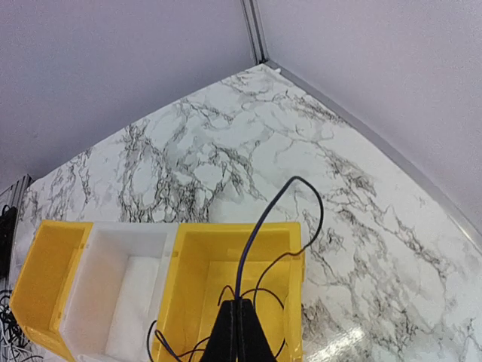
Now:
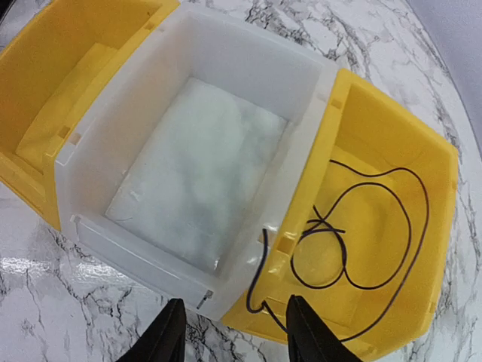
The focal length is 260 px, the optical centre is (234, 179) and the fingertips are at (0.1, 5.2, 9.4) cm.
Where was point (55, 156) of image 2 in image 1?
[58, 328]
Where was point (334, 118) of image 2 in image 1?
[174, 264]
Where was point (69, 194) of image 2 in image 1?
[72, 345]
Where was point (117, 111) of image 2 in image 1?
[81, 298]
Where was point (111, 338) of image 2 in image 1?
out of view
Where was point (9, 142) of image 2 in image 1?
[42, 324]
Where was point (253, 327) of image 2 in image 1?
out of view
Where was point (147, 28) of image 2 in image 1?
[81, 247]
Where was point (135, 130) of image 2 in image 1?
[101, 302]
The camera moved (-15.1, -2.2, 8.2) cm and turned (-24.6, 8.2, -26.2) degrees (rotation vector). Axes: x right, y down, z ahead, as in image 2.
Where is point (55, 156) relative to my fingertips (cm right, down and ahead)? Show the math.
In image 1: (58, 328)
Lens distortion: too large to triangulate
Estimated depth ≈ 11.6 cm
Right of the camera ≈ -9.6 cm
Down from the camera ≈ -1.2 cm
From the fingertips = (right, down, depth) - fingertips = (-9.6, -1.2, 11.6) - (0.1, 5.2, 9.4) = (-9.7, -6.4, 2.2) cm
Between the fingers? no
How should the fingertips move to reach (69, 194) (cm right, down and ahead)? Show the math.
In image 1: (72, 345)
Lens distortion: too large to triangulate
Estimated depth ≈ 12.7 cm
Right of the camera ≈ -9.4 cm
Down from the camera ≈ 0.8 cm
From the fingertips = (right, down, depth) - fingertips = (-9.4, 0.8, 12.7) - (0.1, 5.2, 9.4) = (-9.5, -4.4, 3.3) cm
Between the fingers? no
